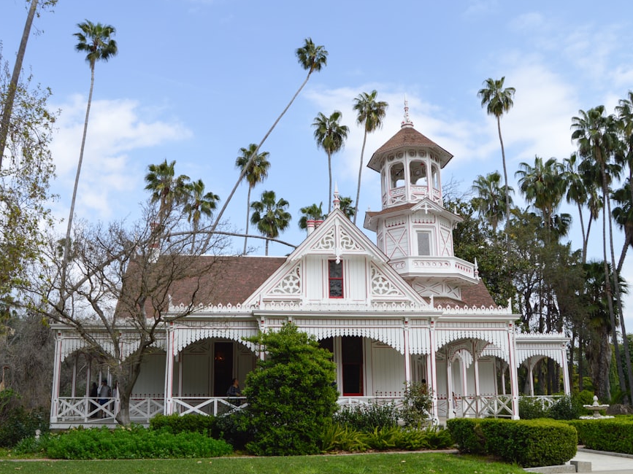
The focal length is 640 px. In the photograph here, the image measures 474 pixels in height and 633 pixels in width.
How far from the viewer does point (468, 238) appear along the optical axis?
45202mm

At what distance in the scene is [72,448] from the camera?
16.0m

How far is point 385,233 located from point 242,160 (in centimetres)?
2124

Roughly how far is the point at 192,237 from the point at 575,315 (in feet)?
95.0

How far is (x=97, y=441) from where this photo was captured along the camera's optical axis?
53.0 feet

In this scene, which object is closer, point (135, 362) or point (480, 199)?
point (135, 362)

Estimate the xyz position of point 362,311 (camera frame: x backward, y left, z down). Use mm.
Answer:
(-22190, -1600, 2577)

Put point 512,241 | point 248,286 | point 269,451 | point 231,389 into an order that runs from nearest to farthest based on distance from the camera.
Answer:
1. point 269,451
2. point 231,389
3. point 248,286
4. point 512,241

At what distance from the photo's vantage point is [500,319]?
2323 centimetres

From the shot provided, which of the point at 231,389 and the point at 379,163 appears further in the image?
the point at 379,163

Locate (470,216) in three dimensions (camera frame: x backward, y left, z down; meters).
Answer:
(-46.07, -11.14, -1.50)

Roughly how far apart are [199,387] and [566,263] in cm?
2788

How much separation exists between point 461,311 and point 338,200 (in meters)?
6.26

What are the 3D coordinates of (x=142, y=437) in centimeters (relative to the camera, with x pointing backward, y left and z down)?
(-1673, 454, 526)

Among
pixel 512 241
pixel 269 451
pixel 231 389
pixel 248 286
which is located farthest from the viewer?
pixel 512 241

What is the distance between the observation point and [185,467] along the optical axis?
13808 mm

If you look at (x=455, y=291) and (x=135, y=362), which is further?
(x=455, y=291)

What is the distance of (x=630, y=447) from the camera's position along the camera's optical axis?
631 inches

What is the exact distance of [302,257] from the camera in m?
24.2

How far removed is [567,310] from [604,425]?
26239mm

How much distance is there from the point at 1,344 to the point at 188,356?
14.1 meters

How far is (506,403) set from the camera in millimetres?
23741

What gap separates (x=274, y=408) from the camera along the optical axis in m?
17.6
